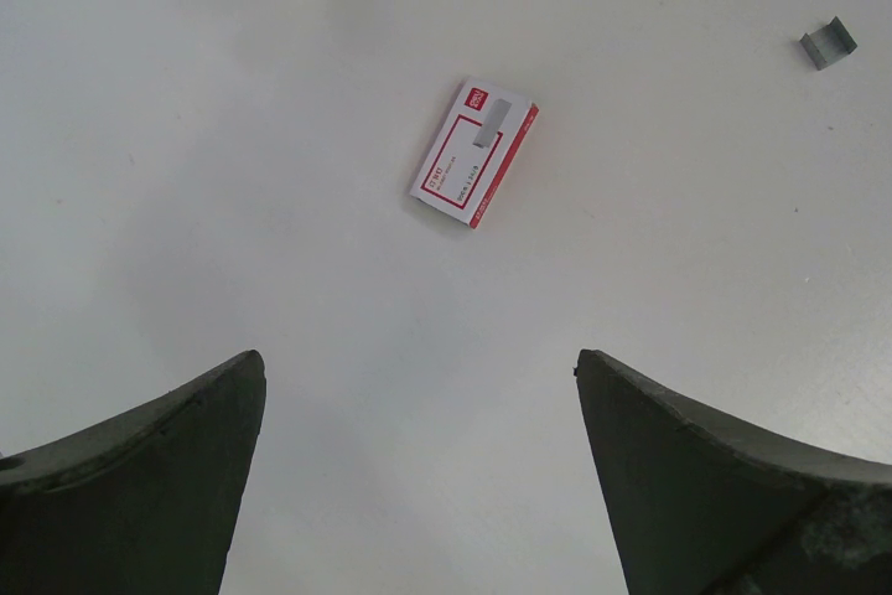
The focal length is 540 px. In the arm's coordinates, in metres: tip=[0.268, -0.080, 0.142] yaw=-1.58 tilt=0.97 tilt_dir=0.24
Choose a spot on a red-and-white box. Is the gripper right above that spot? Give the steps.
Red-and-white box: at (491, 117)
Going straight down, the gripper lands at: (511, 347)
Error right in the picture ≈ -0.007 m
Error up in the picture ≈ 0.117 m
Picture right, in the arm's axes = (cos(yaw), sin(yaw)) = (cos(-1.58), sin(-1.58)) = (-0.009, -1.000)
Picture up, in the arm's axes = (-sin(yaw), cos(yaw)) = (1.000, -0.009)
Move = error right × picture right + error up × picture up = -0.007 × (-0.009, -1.000) + 0.117 × (1.000, -0.009) = (0.117, 0.006) m
New position = tip + move = (0.268, -0.080) + (0.117, 0.006) = (0.385, -0.074) m
Distance to move = √(0.117² + 0.006²) = 0.117 m
Lined up (within 0.02 m)? 0.117 ≥ 0.02, so no
